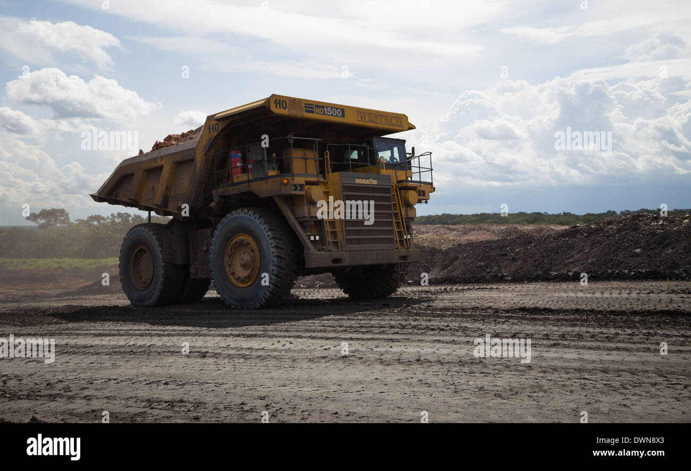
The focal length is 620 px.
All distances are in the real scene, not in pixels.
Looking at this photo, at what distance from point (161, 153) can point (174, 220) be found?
1.59m

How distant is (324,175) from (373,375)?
7315mm

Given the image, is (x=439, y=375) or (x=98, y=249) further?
(x=98, y=249)

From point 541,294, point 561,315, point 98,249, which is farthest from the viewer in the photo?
point 98,249

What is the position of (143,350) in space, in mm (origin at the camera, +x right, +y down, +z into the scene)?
(-2627, 1495, 7992)

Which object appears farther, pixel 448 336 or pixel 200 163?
pixel 200 163

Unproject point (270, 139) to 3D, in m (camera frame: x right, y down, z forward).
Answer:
(-1.54, -1.97, 12.60)

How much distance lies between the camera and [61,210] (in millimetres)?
39812

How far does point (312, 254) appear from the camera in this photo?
11.3 metres

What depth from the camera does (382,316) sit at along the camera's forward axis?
10500 mm

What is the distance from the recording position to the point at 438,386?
5375 mm

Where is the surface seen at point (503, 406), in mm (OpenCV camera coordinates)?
(1197, 1297, 4656)

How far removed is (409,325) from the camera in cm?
934

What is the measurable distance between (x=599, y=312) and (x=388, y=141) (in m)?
6.02

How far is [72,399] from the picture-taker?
5344mm

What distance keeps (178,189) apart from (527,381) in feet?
33.8

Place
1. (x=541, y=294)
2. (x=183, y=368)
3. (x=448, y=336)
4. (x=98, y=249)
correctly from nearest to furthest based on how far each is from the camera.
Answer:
(x=183, y=368), (x=448, y=336), (x=541, y=294), (x=98, y=249)

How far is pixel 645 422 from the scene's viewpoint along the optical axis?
4.21 metres

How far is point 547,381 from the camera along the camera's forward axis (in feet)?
17.9

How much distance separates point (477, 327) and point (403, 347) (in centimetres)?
182
